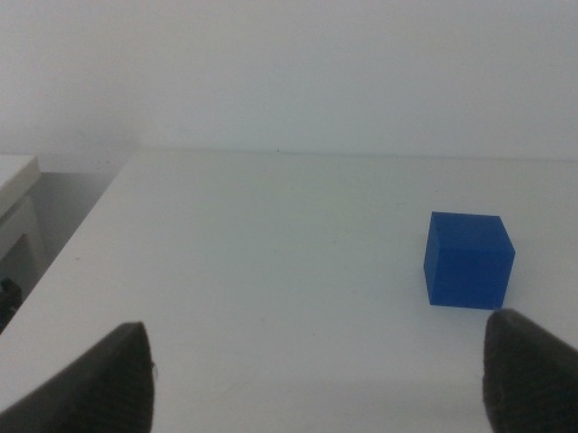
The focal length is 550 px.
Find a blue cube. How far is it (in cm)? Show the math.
Pixel: (470, 250)
Opposite edges: (465, 307), (473, 214)
Size in the image = sqrt((473 - 465)**2 + (307 - 214)**2) = 93 px
Actual size ~ 6.7 cm
Depth = focal length * actual size / size in the image = 550 * 6.7 / 93 = 39.6 cm
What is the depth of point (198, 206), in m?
0.519
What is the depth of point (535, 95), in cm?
59.2
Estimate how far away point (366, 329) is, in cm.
37.2
